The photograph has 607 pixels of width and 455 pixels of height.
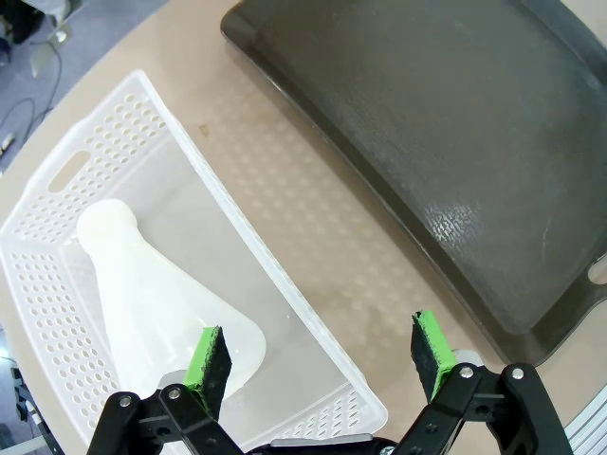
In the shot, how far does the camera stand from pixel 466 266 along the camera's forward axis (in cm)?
22.9

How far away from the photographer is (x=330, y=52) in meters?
0.26

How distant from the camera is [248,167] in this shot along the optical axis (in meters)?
0.27

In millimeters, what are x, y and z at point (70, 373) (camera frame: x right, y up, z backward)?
(-191, -116, -220)

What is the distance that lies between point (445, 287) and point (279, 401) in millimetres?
150

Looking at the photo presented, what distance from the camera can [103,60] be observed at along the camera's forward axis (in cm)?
31.1

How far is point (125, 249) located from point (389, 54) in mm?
278

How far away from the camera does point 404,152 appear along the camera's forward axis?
0.803ft

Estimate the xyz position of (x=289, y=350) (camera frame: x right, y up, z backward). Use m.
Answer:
(-0.010, -0.087, -0.244)

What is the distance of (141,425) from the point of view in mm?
87

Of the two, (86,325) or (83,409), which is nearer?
(83,409)

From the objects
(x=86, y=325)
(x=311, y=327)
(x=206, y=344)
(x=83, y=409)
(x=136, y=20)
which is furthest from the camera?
(x=136, y=20)

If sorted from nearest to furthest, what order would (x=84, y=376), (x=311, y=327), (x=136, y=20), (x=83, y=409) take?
(x=311, y=327), (x=83, y=409), (x=84, y=376), (x=136, y=20)

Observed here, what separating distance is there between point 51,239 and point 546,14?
0.54 m

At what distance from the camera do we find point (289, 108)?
26.6cm

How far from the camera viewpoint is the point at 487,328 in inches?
8.05

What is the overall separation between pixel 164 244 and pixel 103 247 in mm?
62

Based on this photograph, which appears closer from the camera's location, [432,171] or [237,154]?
[432,171]

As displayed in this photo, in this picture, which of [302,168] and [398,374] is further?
[302,168]

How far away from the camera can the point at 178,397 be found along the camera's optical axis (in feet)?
0.30

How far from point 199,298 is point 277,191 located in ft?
0.34

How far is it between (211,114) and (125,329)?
0.661 feet

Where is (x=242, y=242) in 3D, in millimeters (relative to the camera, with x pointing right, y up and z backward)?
(-47, -8, -260)
